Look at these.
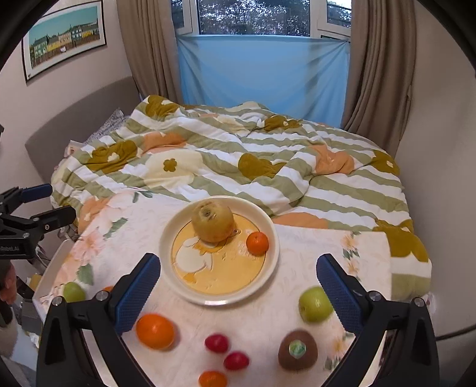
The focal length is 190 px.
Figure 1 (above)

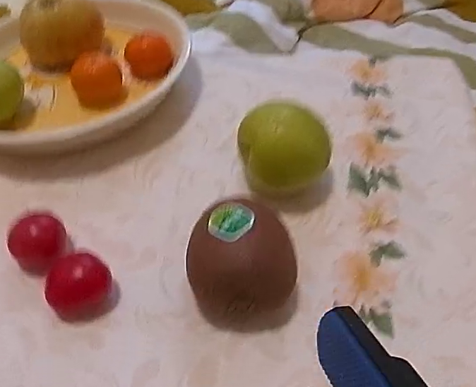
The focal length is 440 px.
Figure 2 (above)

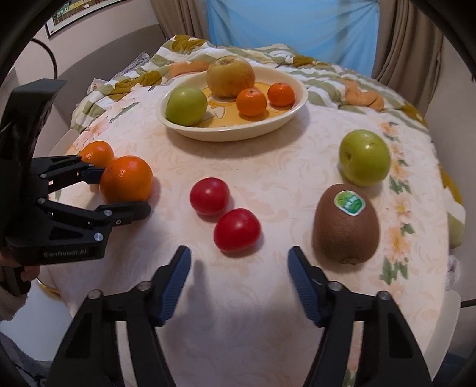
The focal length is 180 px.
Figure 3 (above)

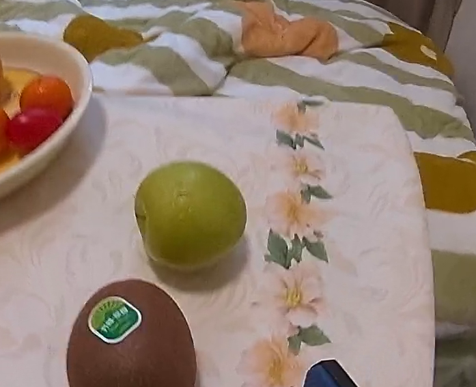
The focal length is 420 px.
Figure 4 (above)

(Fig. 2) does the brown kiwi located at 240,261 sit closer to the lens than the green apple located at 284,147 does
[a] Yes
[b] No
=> a
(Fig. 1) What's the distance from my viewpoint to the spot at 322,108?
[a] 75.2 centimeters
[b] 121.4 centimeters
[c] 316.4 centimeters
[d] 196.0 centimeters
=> b
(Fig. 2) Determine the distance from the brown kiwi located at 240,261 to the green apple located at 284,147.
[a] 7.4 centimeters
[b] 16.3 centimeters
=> a
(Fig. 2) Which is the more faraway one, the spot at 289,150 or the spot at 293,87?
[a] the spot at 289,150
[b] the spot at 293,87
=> b
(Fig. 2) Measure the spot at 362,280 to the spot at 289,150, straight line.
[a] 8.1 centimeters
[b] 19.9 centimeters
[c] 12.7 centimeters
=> a
